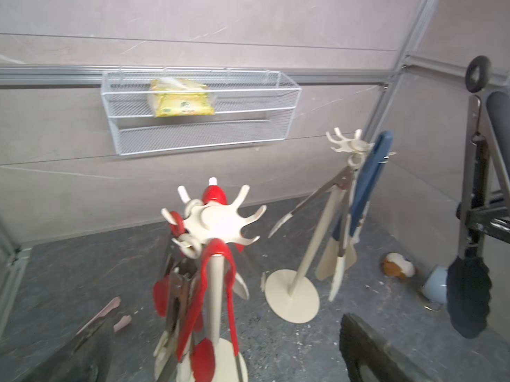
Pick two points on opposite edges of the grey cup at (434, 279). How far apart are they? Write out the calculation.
True size ≈ 8.4 cm
Opposite edges: (433, 302), (435, 267)
Size in pixels = √((435 - 433)² + (302 - 267)²) = 35 px
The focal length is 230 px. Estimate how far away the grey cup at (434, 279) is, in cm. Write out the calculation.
Distance from the camera = focal length × true size / size in pixels = 230 × 8.4 / 35 = 55.2 cm
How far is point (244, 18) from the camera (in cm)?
55.3
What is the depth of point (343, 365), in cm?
49.4
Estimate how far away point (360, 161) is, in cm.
33.6
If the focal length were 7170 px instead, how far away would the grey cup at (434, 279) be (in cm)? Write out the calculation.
Distance from the camera = focal length × true size / size in pixels = 7170 × 8.4 / 35 = 1720.8 cm
